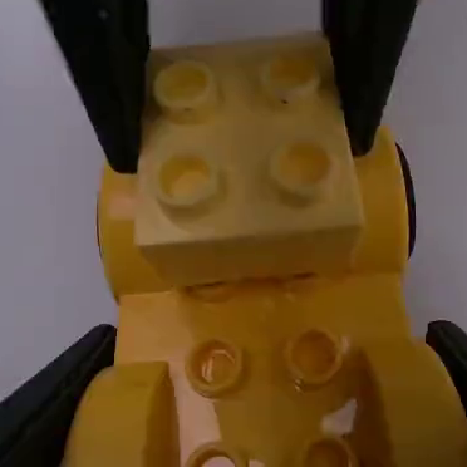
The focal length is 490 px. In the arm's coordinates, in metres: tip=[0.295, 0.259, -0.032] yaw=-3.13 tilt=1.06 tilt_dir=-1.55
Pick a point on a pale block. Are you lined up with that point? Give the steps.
Pale block: at (249, 158)
Spot straight below the gripper: (280, 352)
Offset right in the picture ≈ -0.003 m
Offset up in the picture ≈ 0.019 m
Picture right, in the arm's axes = (cos(yaw), sin(yaw)) = (cos(-3.13), sin(-3.13)) = (-1.000, -0.012)
Picture up, in the arm's axes = (-sin(yaw), cos(yaw)) = (0.012, -1.000)
Move = offset right * picture right + offset up * picture up = -0.003 * (-1.000, -0.012) + 0.019 * (0.012, -1.000) = (0.003, -0.019) m
Target = tip + move = (0.295, 0.259) + (0.003, -0.019) = (0.298, 0.240) m
Length of the move = sqrt(0.003^2 + (-0.019)^2) = 0.019 m
Lined up (within 0.02 m)? 0.019 < 0.02, so yes
